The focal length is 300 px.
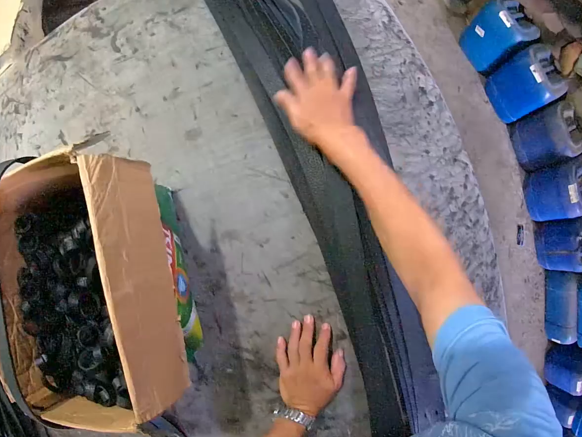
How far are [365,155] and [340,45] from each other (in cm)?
23.8

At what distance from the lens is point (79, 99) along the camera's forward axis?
0.495 meters

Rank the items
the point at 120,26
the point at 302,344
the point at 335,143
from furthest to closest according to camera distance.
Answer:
the point at 120,26 > the point at 302,344 > the point at 335,143

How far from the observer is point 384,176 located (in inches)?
15.26

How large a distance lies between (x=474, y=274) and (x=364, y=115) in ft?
1.138

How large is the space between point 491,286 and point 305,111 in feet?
1.517

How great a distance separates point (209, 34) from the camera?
49.8 centimetres

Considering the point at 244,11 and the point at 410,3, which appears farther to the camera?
the point at 410,3

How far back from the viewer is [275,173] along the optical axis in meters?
0.483

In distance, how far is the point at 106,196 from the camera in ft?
0.812

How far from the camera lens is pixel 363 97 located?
48.6cm

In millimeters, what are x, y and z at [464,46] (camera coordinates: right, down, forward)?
(907, -831, 1152)

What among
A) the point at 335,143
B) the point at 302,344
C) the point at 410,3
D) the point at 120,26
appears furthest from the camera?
the point at 410,3

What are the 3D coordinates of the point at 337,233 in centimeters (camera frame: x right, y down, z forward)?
(7.2, 2.3, 46.7)

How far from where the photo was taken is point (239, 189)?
480 millimetres

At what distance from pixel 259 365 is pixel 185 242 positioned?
0.809 feet

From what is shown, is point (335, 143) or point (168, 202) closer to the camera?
point (335, 143)

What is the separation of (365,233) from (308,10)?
428 millimetres

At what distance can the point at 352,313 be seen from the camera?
1.530 feet

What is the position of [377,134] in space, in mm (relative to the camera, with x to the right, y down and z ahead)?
(150, -141, 489)

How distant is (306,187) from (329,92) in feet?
0.502

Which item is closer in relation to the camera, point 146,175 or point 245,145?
point 146,175

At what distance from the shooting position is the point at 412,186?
48.8 centimetres
